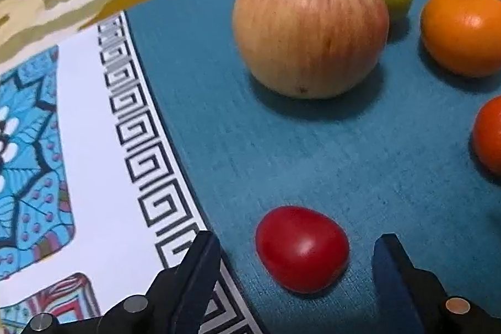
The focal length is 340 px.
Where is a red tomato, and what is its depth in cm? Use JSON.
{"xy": [302, 248], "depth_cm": 11.2}
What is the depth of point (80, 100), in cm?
18.1
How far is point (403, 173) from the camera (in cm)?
15.2
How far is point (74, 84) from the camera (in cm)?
18.9
